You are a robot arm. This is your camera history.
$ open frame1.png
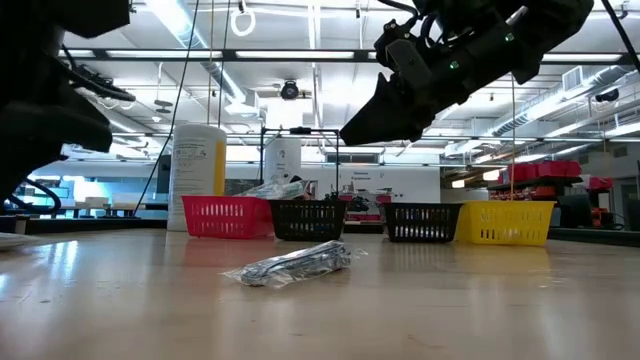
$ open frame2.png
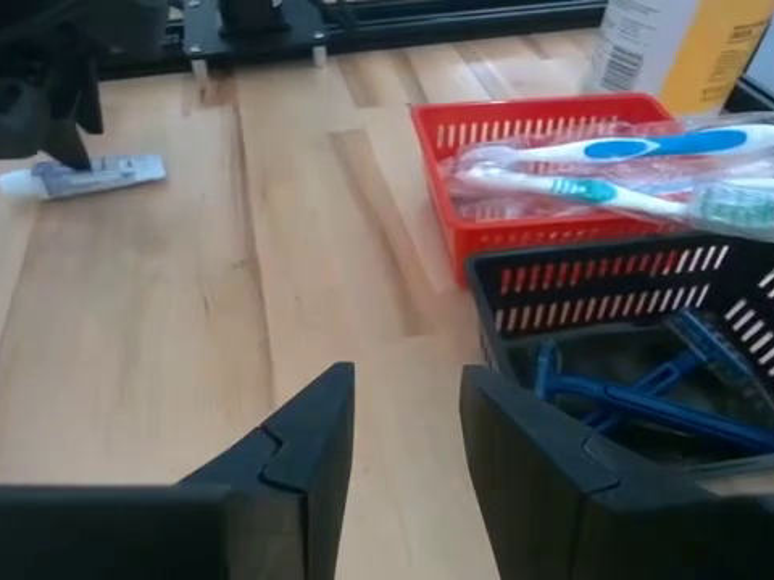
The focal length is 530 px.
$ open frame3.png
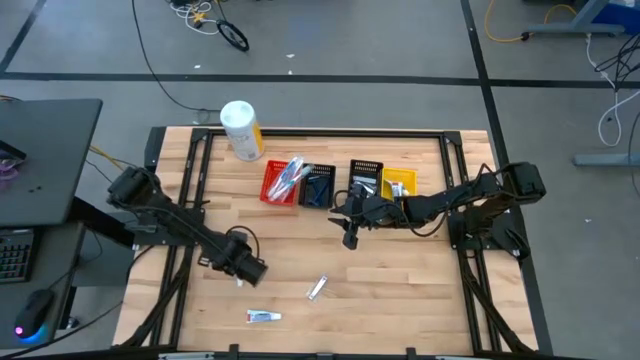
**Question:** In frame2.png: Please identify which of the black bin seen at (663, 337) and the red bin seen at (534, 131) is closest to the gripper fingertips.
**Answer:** The black bin

